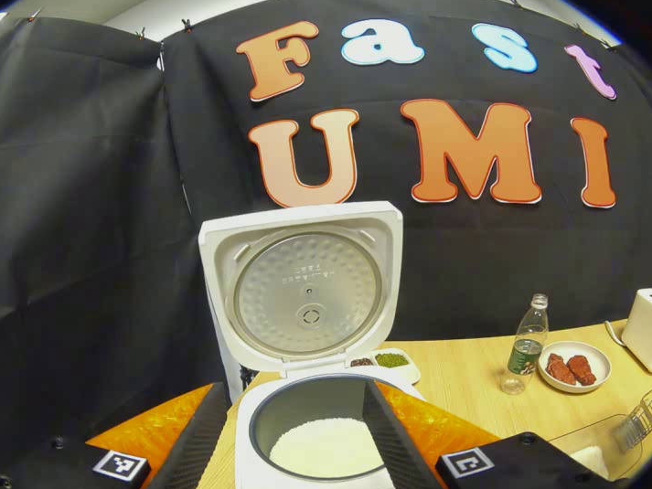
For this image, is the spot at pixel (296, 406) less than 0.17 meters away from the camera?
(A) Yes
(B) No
B
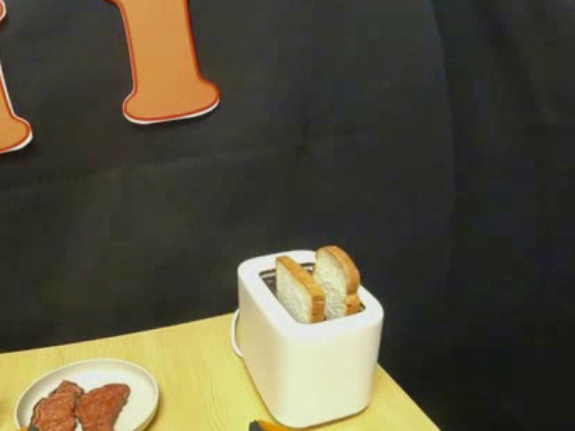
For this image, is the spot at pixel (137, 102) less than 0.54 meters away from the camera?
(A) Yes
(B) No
B
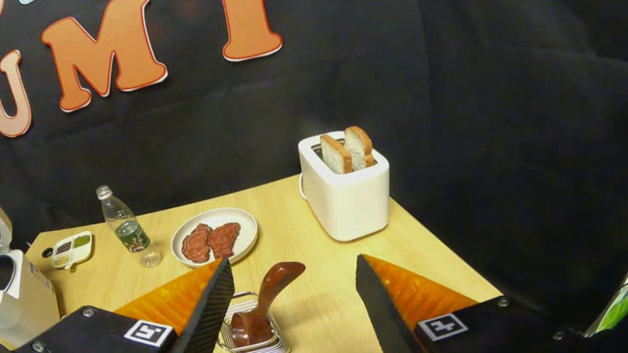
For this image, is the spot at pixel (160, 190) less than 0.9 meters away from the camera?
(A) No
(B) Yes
B
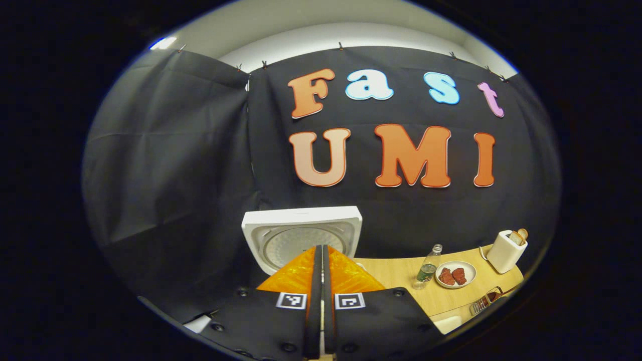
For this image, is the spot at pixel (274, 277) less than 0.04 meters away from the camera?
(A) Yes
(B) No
B
